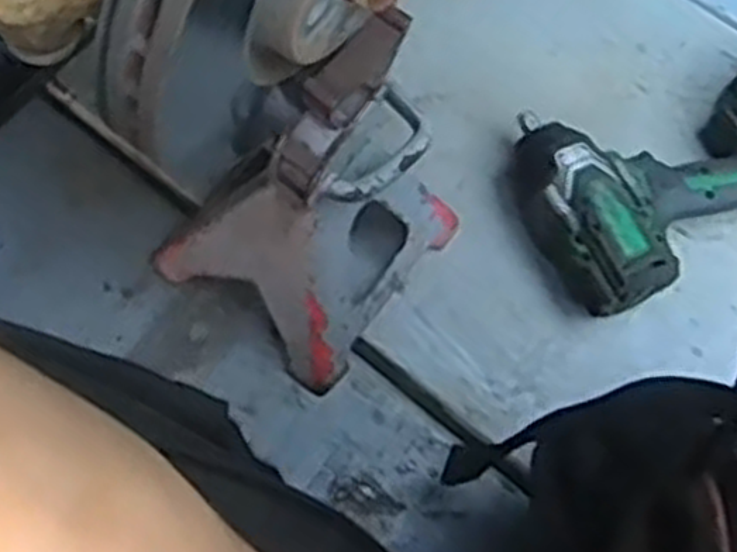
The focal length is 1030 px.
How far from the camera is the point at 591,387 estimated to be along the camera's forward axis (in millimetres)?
822

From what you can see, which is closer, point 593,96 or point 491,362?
point 491,362

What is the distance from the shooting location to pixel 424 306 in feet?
2.718

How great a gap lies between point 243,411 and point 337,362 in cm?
8.1

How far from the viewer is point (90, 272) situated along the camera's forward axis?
0.810 m

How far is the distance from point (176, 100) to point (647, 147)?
407 millimetres

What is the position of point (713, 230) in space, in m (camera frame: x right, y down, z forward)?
(0.278, -0.040, 0.886)

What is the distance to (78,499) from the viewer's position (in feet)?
0.873

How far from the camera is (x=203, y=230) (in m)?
0.746

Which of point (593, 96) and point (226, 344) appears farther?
point (593, 96)

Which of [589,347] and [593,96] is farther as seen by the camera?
[593,96]

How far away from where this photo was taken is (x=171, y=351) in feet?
2.630

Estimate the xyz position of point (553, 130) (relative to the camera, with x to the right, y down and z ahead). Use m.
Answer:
(0.148, -0.120, 0.854)

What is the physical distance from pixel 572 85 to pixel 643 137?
0.242 ft

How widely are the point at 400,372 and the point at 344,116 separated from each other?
0.263 metres

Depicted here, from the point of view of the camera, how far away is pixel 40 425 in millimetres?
270

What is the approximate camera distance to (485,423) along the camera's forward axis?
0.802m

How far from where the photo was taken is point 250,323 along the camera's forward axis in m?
0.809

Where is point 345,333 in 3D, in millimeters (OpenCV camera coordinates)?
(-18, 41, 773)

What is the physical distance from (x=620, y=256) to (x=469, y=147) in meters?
0.158

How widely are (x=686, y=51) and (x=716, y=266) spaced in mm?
216
